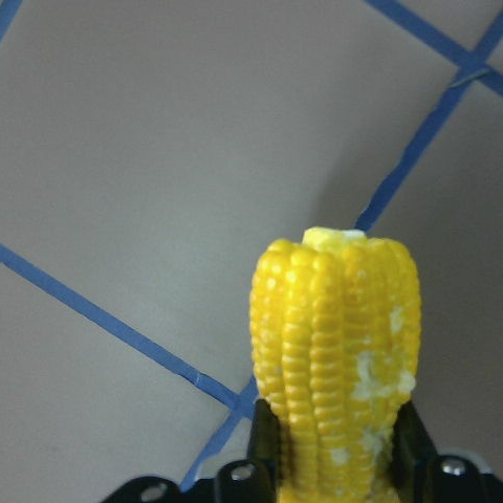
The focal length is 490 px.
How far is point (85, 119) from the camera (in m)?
0.25
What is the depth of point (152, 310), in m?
0.26
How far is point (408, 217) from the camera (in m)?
0.25
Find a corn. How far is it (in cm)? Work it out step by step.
Pixel: (334, 298)
Edges: (254, 365), (416, 365)
Size in the image = 416 - 254 = 162 px
True size ~ 5.3 cm
Distance from the camera = focal length * true size / size in the image = 490 * 5.3 / 162 = 16.0 cm
